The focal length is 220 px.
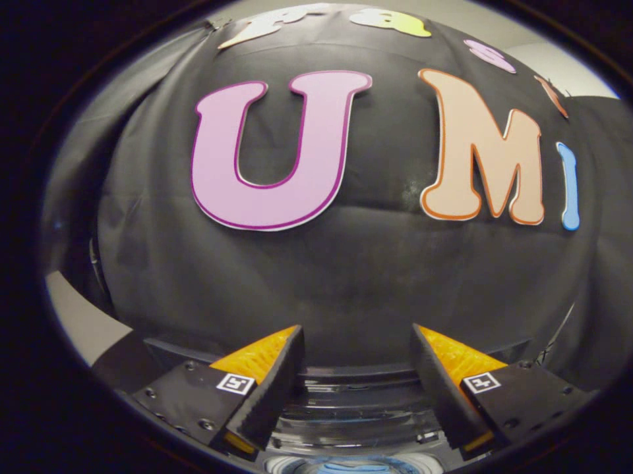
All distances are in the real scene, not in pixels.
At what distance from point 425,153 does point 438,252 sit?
6.91 inches

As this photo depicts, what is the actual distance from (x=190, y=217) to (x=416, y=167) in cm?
38.0

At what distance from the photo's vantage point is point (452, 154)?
0.246 m

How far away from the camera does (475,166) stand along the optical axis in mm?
247

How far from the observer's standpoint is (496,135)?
22.6 centimetres

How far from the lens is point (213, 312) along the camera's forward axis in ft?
1.202

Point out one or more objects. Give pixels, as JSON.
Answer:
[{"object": "pale ceiling", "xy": [548, 62]}, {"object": "washing machine", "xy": [357, 411]}]

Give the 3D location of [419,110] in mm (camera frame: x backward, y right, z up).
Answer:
(-251, 144, 230)

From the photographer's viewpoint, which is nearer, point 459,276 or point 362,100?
point 362,100

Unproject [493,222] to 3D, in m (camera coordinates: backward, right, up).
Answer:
(-0.268, 0.288, 0.032)

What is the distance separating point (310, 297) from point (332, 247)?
0.100 m

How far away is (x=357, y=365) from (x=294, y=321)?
16.4 centimetres

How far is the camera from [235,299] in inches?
13.83

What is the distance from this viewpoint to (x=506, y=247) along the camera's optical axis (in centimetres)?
27.2

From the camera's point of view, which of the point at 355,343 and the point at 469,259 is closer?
the point at 469,259

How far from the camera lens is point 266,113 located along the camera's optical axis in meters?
0.287

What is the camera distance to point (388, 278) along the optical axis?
1.015 feet
